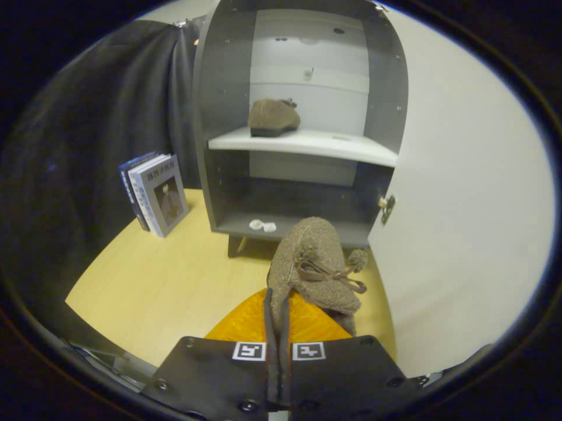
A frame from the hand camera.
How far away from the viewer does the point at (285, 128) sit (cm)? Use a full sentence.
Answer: Along the camera's viewing axis, the point at (285, 128) is 31.4 centimetres out.
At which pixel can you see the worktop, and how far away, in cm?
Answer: (164, 280), 36.8 centimetres
